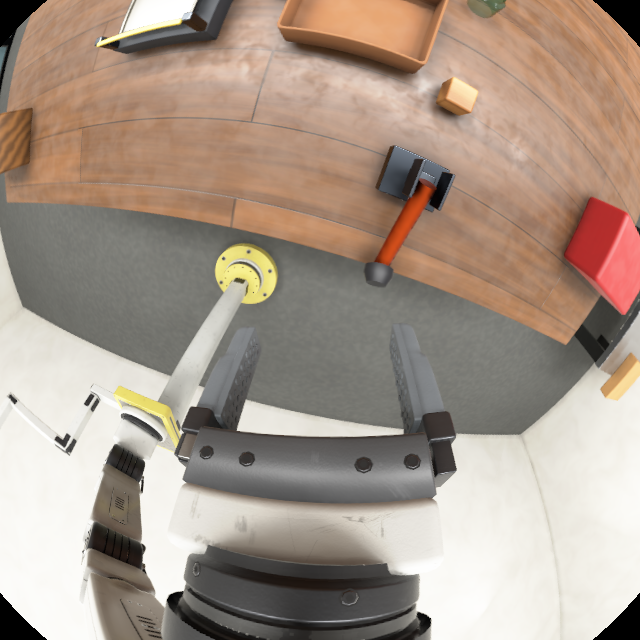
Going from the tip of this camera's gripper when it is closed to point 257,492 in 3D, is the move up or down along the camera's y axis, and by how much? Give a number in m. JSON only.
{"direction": "down", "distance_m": 0.035}

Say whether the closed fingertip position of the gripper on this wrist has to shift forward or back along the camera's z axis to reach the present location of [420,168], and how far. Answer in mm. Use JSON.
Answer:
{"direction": "forward", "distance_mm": 129}

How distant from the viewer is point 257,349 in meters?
0.13

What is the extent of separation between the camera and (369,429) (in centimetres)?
222.3

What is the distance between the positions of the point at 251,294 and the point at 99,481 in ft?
3.77

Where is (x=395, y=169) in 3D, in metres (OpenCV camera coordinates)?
(0.115, -0.230, 0.329)

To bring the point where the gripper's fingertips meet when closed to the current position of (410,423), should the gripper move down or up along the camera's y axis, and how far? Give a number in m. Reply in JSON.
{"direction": "down", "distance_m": 0.028}

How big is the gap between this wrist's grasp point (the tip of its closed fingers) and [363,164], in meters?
0.35

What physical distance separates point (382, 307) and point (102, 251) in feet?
6.50

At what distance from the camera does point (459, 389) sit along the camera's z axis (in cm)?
190.7

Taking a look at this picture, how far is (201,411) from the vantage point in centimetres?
8.2

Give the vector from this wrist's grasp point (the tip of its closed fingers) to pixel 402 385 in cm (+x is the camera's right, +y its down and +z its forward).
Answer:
(3.1, 1.7, -3.4)

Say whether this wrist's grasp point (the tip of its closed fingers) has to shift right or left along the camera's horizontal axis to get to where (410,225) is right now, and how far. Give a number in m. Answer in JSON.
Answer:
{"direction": "right", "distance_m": 0.130}

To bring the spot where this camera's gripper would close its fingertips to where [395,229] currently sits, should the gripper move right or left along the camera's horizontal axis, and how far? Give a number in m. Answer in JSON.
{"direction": "right", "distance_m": 0.112}

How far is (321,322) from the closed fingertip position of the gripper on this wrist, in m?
1.43

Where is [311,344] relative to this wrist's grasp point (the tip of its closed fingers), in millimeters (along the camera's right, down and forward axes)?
(-58, 153, 1543)

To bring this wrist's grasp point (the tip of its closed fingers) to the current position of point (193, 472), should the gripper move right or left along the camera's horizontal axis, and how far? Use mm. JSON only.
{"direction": "left", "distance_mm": 37}

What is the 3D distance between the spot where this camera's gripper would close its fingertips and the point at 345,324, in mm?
1437

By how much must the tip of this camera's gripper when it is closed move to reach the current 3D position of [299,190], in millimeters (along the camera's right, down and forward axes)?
(-36, -229, 261)

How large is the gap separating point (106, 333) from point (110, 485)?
224.7 cm
